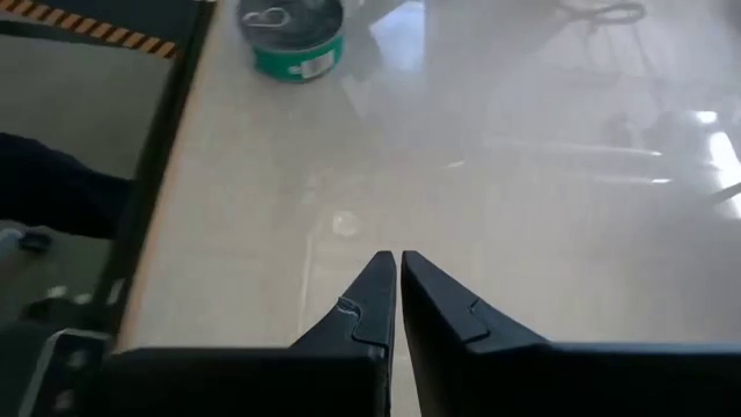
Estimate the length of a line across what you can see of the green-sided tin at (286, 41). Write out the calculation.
Real size: about 7.5 cm
Edge pixels: (247, 41), (343, 41)
Apparent size = 343 - 247 = 96 px
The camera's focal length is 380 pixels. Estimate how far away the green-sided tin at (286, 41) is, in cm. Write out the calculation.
Distance = focal length * real size / apparent size = 380 * 7.5 / 96 = 29.7 cm
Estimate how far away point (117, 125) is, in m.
1.14
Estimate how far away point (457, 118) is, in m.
0.31
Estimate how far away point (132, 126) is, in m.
1.14
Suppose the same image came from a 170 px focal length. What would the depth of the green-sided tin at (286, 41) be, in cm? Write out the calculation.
Distance = focal length * real size / apparent size = 170 * 7.5 / 96 = 13.3 cm
